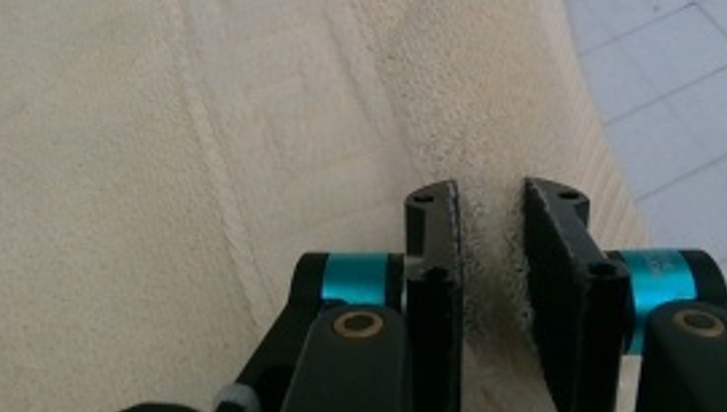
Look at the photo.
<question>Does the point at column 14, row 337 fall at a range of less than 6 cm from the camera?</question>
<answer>no</answer>
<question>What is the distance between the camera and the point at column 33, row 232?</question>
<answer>Roughly 13.5 cm from the viewpoint.</answer>
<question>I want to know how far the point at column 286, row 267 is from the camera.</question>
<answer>It's 12.0 cm away.</answer>
